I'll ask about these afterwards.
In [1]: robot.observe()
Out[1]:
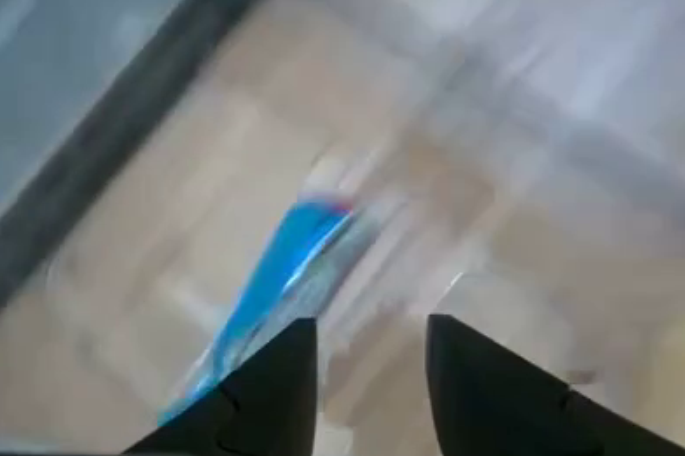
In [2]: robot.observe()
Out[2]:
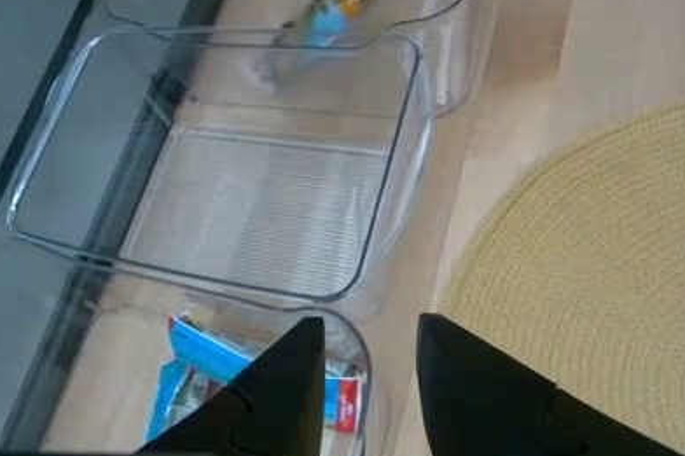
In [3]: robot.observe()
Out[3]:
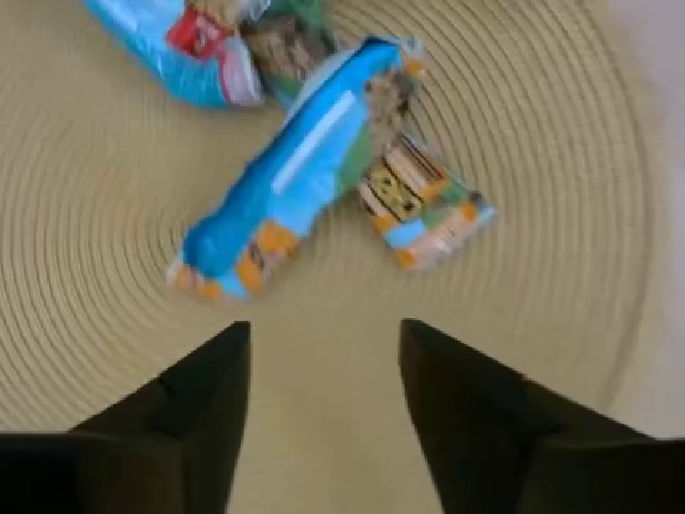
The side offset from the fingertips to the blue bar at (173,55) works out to 5.7 centimeters to the left.
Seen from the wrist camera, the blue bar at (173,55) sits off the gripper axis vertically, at 7.1 centimeters up.
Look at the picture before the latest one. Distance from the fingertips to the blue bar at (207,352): 25.0 centimeters.
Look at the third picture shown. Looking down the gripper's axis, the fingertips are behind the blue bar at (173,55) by 10.9 centimeters.
